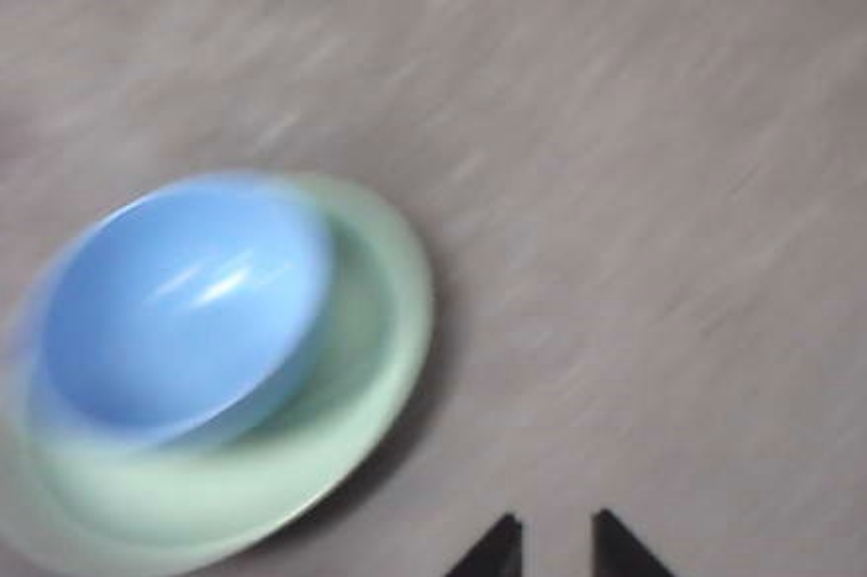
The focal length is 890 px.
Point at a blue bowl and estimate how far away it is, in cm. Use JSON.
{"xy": [170, 327], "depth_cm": 44.0}
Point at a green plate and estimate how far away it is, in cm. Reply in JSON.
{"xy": [95, 510], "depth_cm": 41.0}
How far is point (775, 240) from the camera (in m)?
0.440
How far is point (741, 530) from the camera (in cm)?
36.9
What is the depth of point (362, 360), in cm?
42.6
